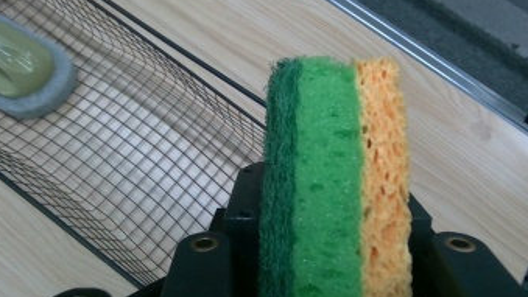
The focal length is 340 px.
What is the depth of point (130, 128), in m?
0.328
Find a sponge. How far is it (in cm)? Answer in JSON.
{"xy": [16, 70], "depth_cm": 29.2}
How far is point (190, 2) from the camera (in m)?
0.383
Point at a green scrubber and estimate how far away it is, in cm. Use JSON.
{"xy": [310, 293], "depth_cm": 5.8}
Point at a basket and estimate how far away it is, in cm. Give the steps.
Pixel: (125, 164)
Opposite edges: (15, 189), (144, 27)
Span in the image = sqrt((144 - 15)^2 + (189 - 27)^2) = 207 px
True span ≈ 20.3 cm
Distance = focal length * true span / span in the image = 340 * 20.3 / 207 = 33.3 cm
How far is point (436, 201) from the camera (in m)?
0.341
